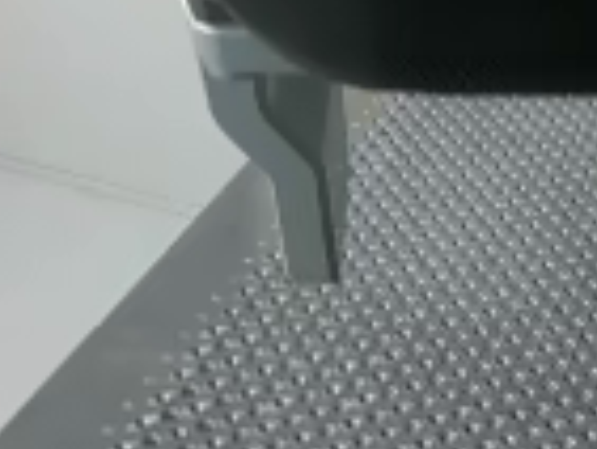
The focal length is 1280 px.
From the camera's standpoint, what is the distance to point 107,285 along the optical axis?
191.5 centimetres

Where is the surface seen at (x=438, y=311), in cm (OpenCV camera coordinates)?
(8.2, 5.2, 76.0)

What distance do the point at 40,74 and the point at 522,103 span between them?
3.781 ft

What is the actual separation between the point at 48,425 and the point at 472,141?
1.250 ft

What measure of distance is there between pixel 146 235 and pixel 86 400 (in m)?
1.32

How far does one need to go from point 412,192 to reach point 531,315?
0.14 m

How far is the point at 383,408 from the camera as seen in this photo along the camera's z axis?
0.69m

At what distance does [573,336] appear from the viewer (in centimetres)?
74.1

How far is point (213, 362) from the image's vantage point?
724 millimetres

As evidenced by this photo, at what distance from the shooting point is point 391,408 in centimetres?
69.3

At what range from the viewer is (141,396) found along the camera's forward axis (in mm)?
701

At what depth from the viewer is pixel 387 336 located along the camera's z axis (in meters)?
0.74

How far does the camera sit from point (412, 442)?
2.208 ft

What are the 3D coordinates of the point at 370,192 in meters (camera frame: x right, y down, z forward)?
(0.048, -0.021, 0.862)

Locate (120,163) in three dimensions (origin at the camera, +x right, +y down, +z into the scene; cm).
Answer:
(-26.7, -9.4, 201.1)

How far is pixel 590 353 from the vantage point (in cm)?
72.9

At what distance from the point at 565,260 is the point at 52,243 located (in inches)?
51.33
